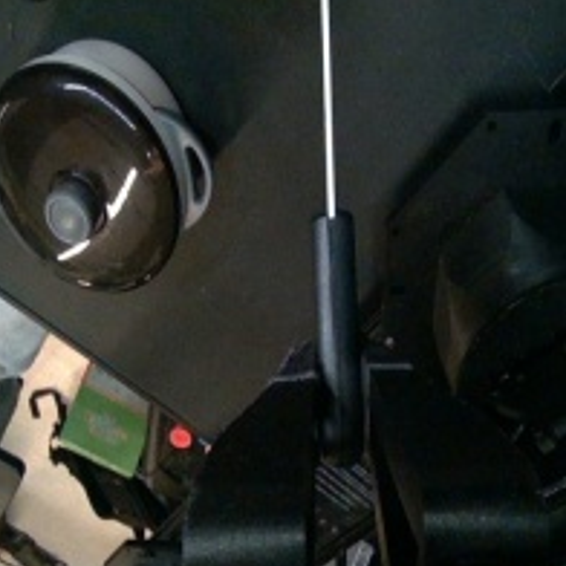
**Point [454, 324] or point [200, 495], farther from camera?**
Point [454, 324], it's more distant.

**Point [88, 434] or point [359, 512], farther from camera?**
Point [88, 434], it's more distant.

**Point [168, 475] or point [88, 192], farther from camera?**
Point [168, 475], it's more distant.

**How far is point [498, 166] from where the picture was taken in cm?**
It's 29.8 cm away.

